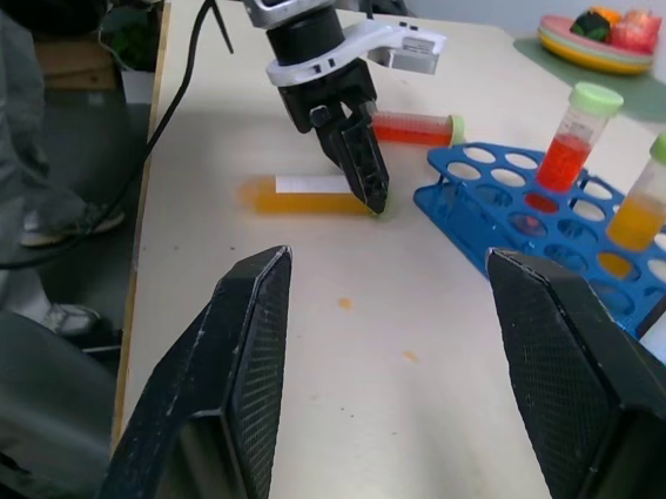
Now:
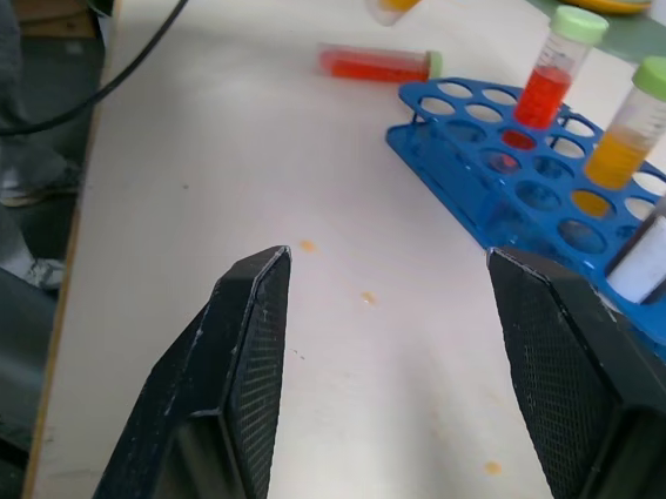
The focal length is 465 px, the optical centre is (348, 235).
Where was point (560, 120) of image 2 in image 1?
[579, 182]
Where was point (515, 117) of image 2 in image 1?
[538, 181]
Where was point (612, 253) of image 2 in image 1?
[641, 315]
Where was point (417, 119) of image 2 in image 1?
[443, 180]
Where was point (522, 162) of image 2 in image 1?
[547, 225]
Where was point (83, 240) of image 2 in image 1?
[140, 299]
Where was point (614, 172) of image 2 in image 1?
[636, 235]
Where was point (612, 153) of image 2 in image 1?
[633, 217]
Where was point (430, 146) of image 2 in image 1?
[459, 208]
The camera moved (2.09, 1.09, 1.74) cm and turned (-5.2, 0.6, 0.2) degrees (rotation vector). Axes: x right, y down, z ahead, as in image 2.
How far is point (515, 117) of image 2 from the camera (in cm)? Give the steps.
Same point in image 1: (538, 181)
Lens distortion: small
With the camera's turn undone = (538, 181) rotated by (5.2, -0.6, -0.2) degrees = (535, 137)
Shift in x = 535 − 515 = 20 px
Pixels from centre = 535 − 348 = 187 px
Depth = (focal length × move right − pixels from centre × move ahead) / shift = (465 × 2.09 − 187 × 1.74) / 20 = (971.85 − 325.38) / 20 = 646.47 / 20 = 32.3 cm
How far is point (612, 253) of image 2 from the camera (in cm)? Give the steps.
Same point in image 1: (641, 315)
Lens distortion: small
With the camera's turn undone = (641, 315) rotated by (5.2, -0.6, -0.2) degrees = (631, 271)
Shift in x = 631 − 612 = 19 px
Pixels from centre = 631 − 348 = 283 px
Depth = (focal length × move right − pixels from centre × move ahead) / shift = (465 × 2.09 − 283 × 1.74) / 19 = (971.85 − 492.42) / 19 = 479.43 / 19 = 25.2 cm
